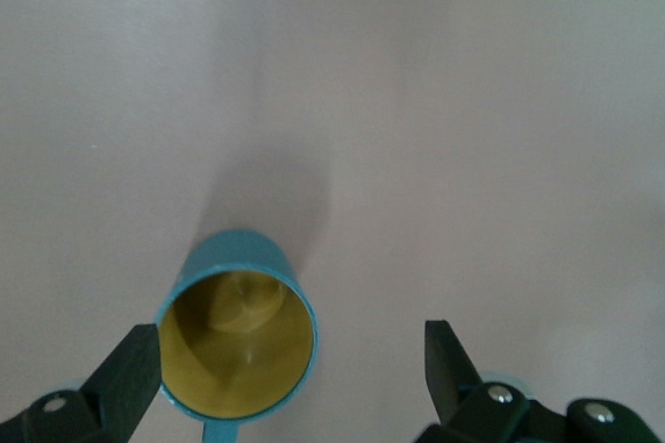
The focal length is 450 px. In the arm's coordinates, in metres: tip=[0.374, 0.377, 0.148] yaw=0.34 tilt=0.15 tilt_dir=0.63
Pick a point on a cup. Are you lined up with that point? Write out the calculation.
Cup: pixel (235, 318)
Spot straight below the gripper: (275, 244)
Gap right in the image ≈ -0.027 m
Gap up in the image ≈ -0.047 m
Image right, in the arm's axes = (cos(yaw), sin(yaw)) = (cos(0.34), sin(0.34)) = (0.943, 0.333)
Image up, in the arm's axes = (-sin(yaw), cos(yaw)) = (-0.333, 0.943)
Move = gap right * image right + gap up * image up = -0.027 * (0.943, 0.333) + (-0.047) * (-0.333, 0.943) = (-0.010, -0.053) m
New position = tip + move = (0.374, 0.377) + (-0.010, -0.053) = (0.364, 0.324) m
Length of the move = sqrt((-0.010)^2 + (-0.053)^2) = 0.054 m
Lined up (within 0.02 m)? 0.054 >= 0.02, so no
